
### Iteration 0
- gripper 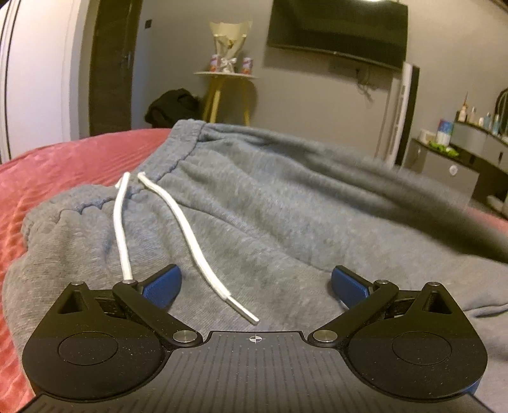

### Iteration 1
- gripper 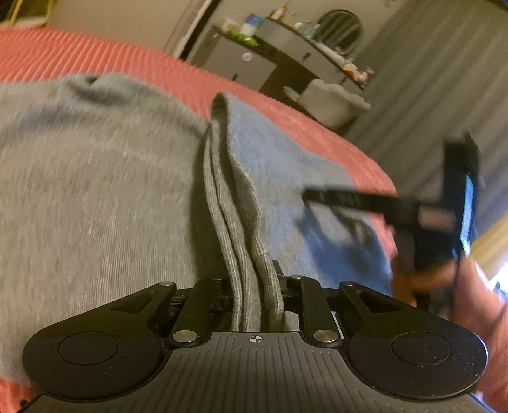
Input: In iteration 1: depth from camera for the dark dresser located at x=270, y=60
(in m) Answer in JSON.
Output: {"estimate_m": 1.29}
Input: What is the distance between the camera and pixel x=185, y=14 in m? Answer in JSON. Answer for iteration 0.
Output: {"estimate_m": 1.67}
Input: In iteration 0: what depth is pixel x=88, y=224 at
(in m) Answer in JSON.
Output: {"estimate_m": 0.16}
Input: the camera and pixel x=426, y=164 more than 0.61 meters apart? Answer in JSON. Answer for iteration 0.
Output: {"estimate": true}
